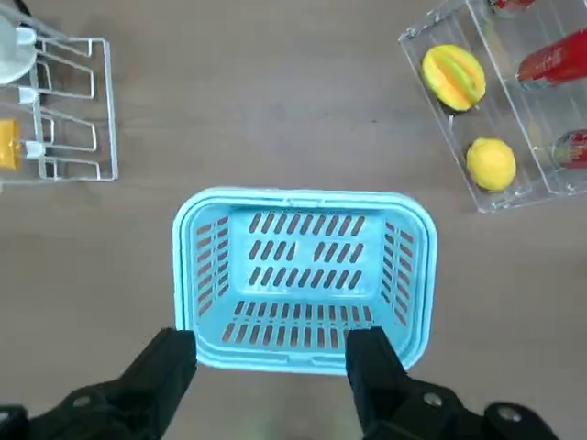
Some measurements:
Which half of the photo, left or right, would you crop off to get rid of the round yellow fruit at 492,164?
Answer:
right
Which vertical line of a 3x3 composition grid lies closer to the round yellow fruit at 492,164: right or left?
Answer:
right
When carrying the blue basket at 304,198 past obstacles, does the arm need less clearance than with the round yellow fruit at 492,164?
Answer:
no
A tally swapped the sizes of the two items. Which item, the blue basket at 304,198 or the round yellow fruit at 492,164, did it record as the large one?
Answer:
the round yellow fruit
